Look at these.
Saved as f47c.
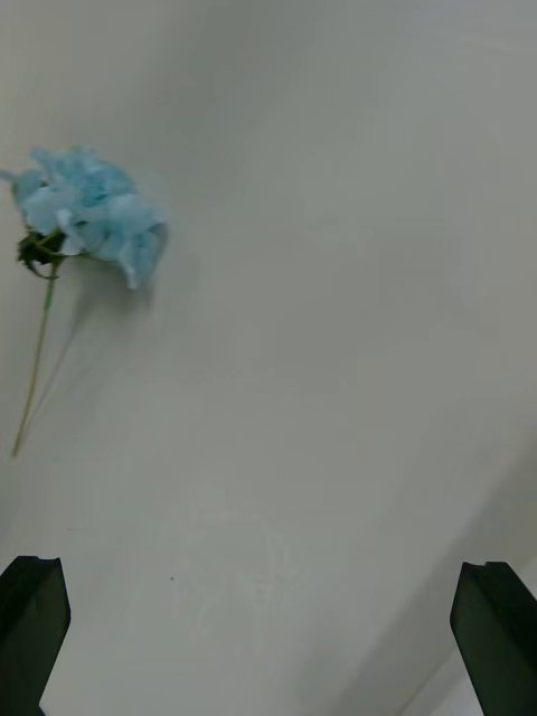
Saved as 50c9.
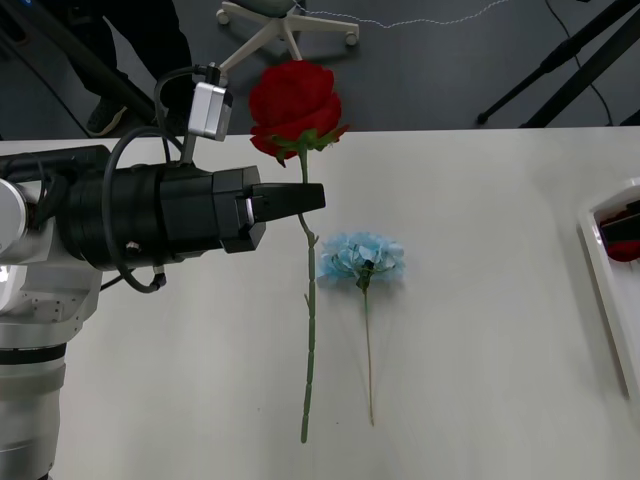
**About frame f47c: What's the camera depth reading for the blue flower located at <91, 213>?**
~32.8 centimeters.

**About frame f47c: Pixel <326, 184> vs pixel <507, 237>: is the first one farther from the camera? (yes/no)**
Yes.

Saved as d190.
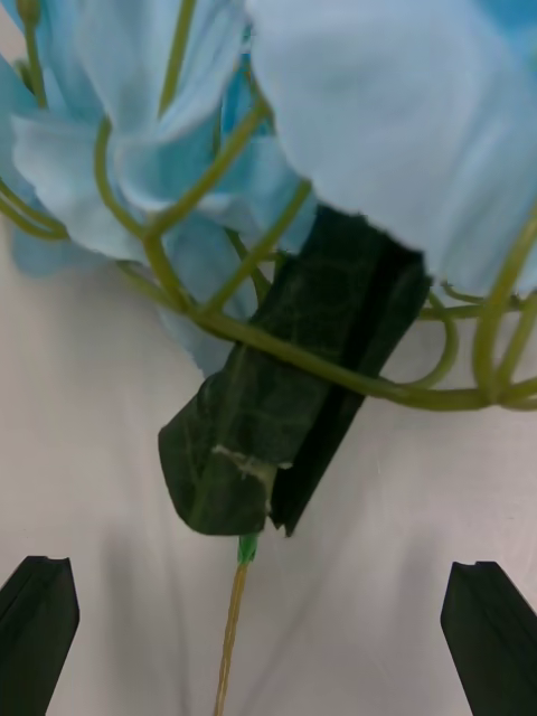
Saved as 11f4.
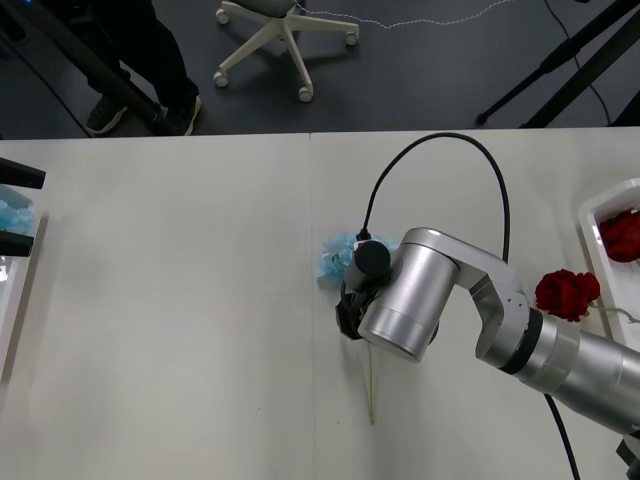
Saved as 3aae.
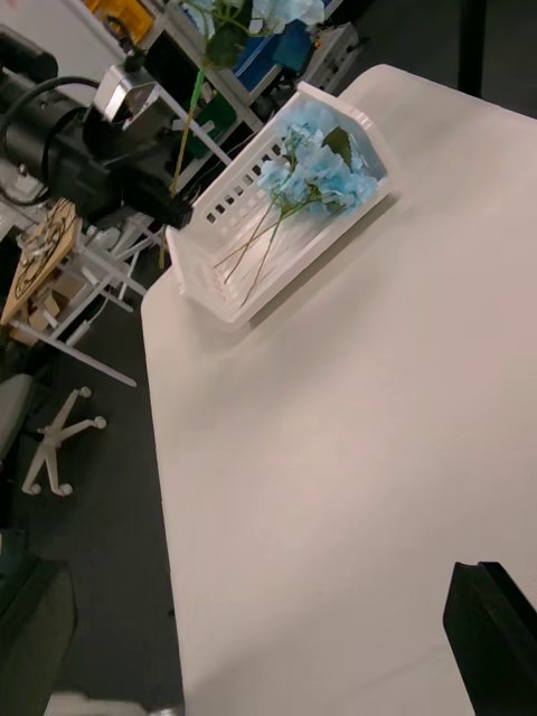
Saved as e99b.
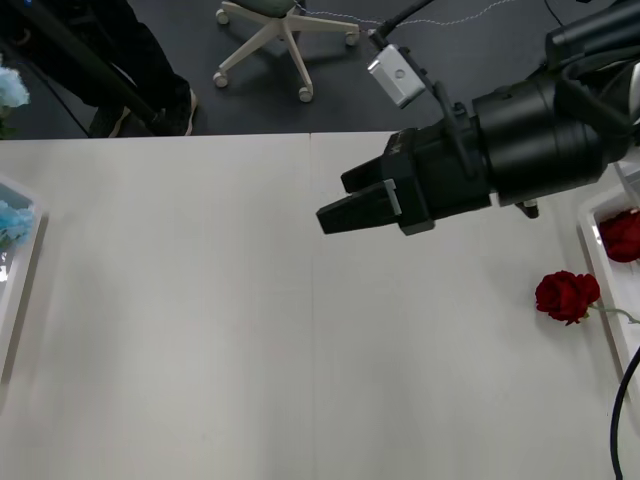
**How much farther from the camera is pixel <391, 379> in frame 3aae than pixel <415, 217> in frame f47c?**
21.7 centimeters.

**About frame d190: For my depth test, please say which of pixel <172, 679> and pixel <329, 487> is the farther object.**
Pixel <172, 679>.

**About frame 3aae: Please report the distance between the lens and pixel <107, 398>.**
~254.2 centimeters.

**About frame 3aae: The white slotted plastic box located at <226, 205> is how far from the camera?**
~84.1 centimeters.

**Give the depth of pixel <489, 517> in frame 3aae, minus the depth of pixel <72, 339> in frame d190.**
25.7 centimeters.

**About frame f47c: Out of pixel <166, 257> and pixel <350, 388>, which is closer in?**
Pixel <350, 388>.

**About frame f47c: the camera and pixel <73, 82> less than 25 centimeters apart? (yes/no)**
No.

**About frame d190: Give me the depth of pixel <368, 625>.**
~14.7 centimeters.

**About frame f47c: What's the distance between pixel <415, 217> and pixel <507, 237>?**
~5.8 centimeters.

